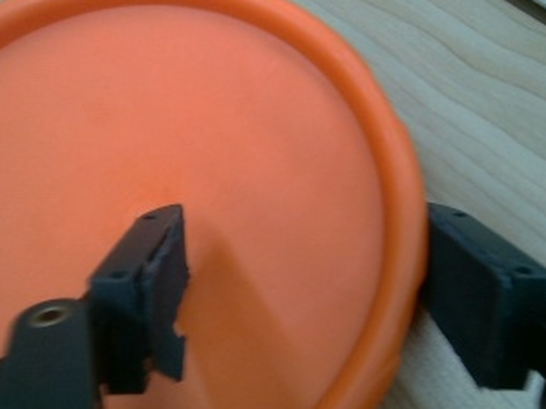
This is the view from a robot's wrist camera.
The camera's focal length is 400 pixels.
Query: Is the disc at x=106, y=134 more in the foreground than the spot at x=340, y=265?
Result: no
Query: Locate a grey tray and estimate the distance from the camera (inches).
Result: The camera can't see the grey tray from here.
